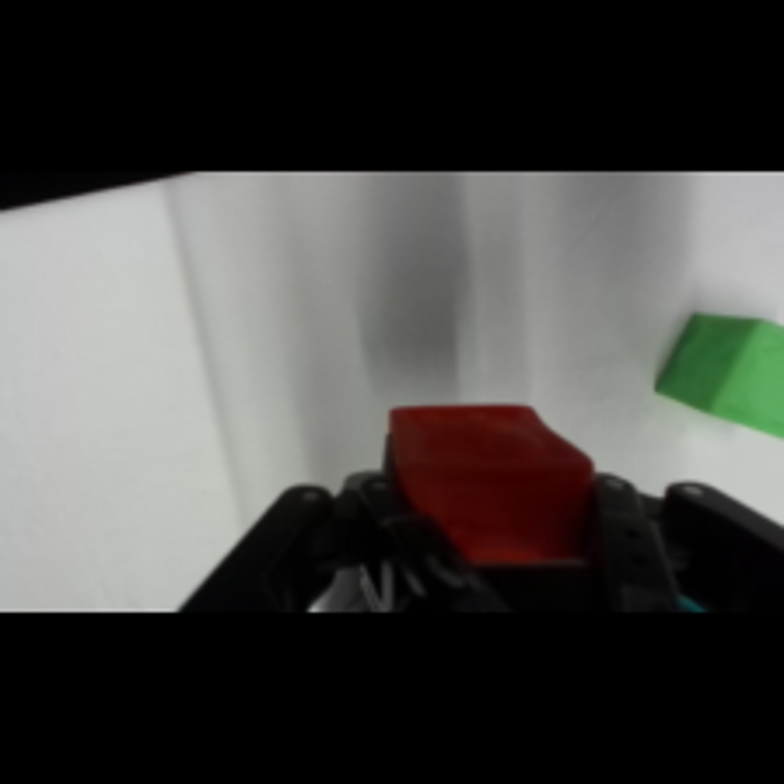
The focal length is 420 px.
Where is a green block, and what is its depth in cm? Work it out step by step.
Pixel: (729, 369)
Endpoints: (719, 413), (747, 320)
Span in the image = √((747 - 719)² + (413 - 320)²) = 97 px
Real span ≈ 5.2 cm
Depth = focal length · real span / span in the image = 420 · 5.2 / 97 = 22.5 cm
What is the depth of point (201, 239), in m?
0.27
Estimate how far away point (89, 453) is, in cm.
29.8
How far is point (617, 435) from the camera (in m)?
0.28
